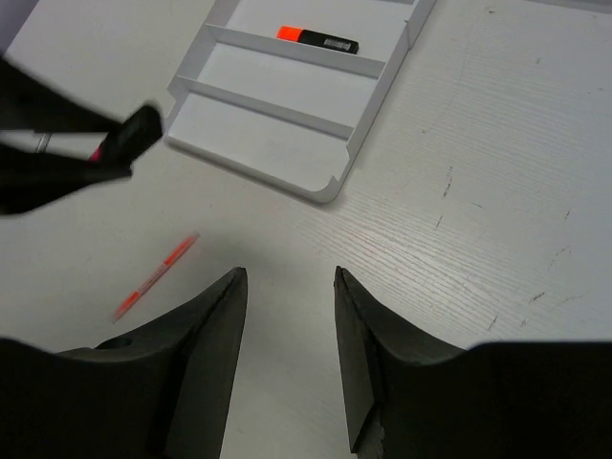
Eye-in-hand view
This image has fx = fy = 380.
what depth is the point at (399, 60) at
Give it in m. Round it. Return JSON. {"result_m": 0.41}
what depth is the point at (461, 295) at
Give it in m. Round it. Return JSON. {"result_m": 0.34}
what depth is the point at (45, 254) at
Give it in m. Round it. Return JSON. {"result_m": 0.52}
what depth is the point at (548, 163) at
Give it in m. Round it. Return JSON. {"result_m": 0.35}
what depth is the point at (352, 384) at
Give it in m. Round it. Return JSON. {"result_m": 0.10}
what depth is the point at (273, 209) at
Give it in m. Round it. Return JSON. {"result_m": 0.43}
